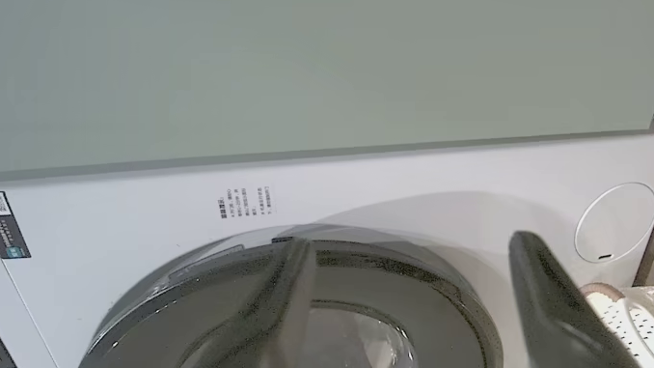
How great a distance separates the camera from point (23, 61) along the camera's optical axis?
1.282 feet

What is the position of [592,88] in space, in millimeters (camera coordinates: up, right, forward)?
(97, 266, 438)

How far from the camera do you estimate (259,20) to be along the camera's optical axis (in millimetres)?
390

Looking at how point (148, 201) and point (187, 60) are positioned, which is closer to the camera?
point (187, 60)

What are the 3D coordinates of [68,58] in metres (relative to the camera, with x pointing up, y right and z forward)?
(0.094, -0.192, 0.392)

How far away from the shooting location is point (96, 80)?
15.79 inches

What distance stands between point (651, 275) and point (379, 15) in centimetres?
50.5

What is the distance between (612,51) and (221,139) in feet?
1.237

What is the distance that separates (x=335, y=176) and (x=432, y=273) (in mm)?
138

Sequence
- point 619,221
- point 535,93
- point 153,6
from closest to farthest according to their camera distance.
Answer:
point 153,6
point 535,93
point 619,221

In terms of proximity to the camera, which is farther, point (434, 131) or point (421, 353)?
point (421, 353)

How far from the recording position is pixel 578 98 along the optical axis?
0.441 m

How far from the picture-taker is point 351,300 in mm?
490

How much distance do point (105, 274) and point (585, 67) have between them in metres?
0.499

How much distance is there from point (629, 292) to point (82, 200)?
0.531 metres

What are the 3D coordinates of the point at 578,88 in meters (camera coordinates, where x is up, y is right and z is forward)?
(0.096, 0.249, 0.436)

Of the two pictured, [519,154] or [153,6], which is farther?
[519,154]

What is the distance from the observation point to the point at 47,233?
0.455 metres

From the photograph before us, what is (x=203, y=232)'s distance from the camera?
469 millimetres

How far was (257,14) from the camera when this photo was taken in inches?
15.25

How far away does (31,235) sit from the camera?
0.454 meters

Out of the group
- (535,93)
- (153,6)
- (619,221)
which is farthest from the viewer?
(619,221)

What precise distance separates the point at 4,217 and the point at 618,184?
23.79 inches
